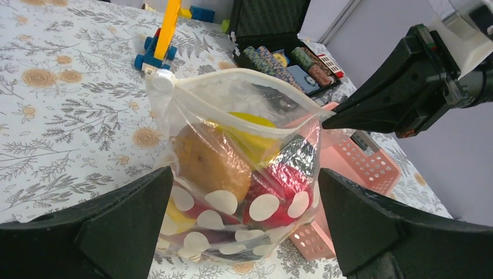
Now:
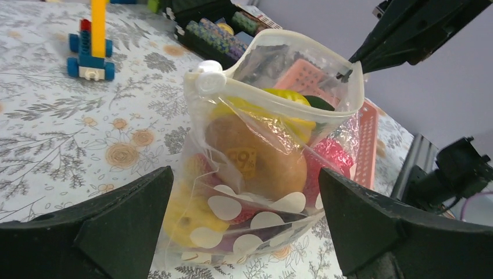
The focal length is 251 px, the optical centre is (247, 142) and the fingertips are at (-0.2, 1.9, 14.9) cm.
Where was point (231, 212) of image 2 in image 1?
[186, 204]
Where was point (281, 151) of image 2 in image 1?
[221, 155]
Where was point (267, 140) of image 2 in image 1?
[207, 142]
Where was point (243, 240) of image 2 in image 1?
[194, 237]
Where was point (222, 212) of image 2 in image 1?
[180, 203]
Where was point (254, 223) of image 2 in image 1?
[200, 220]
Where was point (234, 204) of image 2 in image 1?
[188, 197]
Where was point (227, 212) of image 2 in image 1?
[183, 204]
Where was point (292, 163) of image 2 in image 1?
[231, 169]
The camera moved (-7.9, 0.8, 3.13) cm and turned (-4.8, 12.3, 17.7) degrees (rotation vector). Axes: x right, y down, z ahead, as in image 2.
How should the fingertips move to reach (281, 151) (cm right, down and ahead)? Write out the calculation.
Match in image 1: (221, 155)
Lens distortion: small
With the camera's turn undone = (221, 155) rotated by (4.8, -12.3, -17.7) degrees = (168, 150)
Disparity in x = 168 - 281 = -113 px
Pixels from centre = 168 - 247 = -79 px
Depth = (focal length * move right - pixels from centre * move ahead) / disparity = (251 * (-7.9) - (-79) * 3.13) / (-113) = (-1982.9 - (-247.27)) / (-113) = -1735.63 / (-113) = 15.4 cm
Right of the camera = (x - centre x) * depth / focal length = (281 - 247) * 15.4 / 251 = 2.1 cm
Down from the camera = (y - centre y) * depth / focal length = (151 - 142) * 15.4 / 251 = 0.6 cm
From the fingertips = (right, down, depth) - fingertips = (2.1, 0.6, 15.4) - (-0.2, 1.9, 14.9) = (2.3, -1.3, 0.5) cm
If I closed now, would that point be between the fingertips? maybe
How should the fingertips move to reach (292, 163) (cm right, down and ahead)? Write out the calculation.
Match in image 1: (231, 169)
Lens distortion: small
With the camera's turn undone = (231, 169) rotated by (4.8, -12.3, -17.7) degrees = (183, 161)
Disparity in x = 183 - 292 = -109 px
Pixels from centre = 183 - 247 = -64 px
Depth = (focal length * move right - pixels from centre * move ahead) / disparity = (251 * (-7.9) - (-64) * 3.13) / (-109) = (-1982.9 - (-200.32)) / (-109) = -1782.58 / (-109) = 16.4 cm
Right of the camera = (x - centre x) * depth / focal length = (292 - 247) * 16.4 / 251 = 2.9 cm
Down from the camera = (y - centre y) * depth / focal length = (163 - 142) * 16.4 / 251 = 1.4 cm
From the fingertips = (right, down, depth) - fingertips = (2.9, 1.4, 16.4) - (-0.2, 1.9, 14.9) = (3.1, -0.5, 1.5) cm
If I closed now, would that point be between the fingertips? maybe
